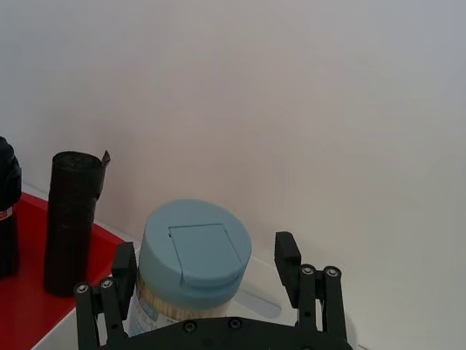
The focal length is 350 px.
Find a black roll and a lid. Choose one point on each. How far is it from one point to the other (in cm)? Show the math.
Black roll: pixel (78, 171), depth ≈ 31.2 cm
Lid: pixel (195, 249), depth ≈ 15.0 cm
Difference in the image plane ≈ 10.9 cm
Depth difference = 31.2 - 15.0 = 16.2 cm
Straight-line distance = √(difference in the image plane² + depth difference²) = √(10.9² + 16.2²) = 19.5 cm
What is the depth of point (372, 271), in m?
0.374
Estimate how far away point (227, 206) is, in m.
0.417
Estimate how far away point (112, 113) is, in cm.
43.6
